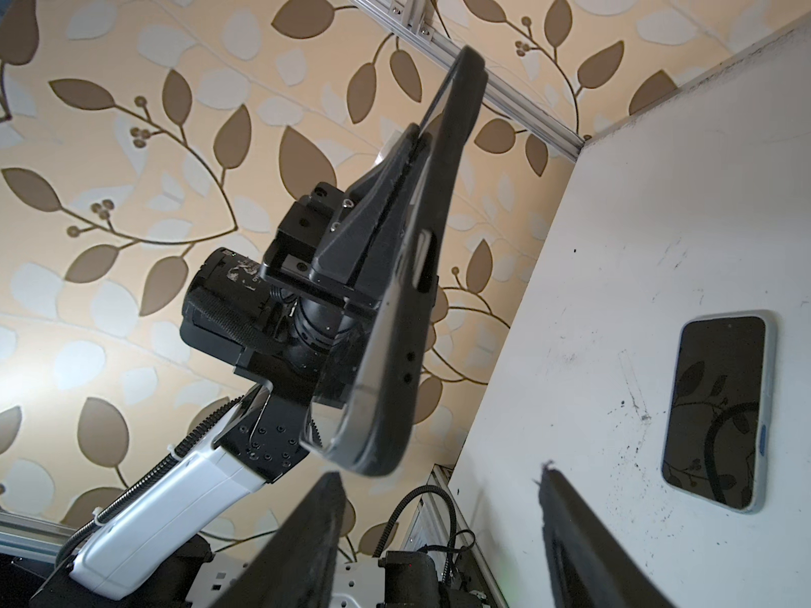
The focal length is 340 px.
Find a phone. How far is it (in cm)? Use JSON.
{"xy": [713, 459], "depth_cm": 27.9}
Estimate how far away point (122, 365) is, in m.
0.575
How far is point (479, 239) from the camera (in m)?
0.747
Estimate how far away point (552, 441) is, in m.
0.462
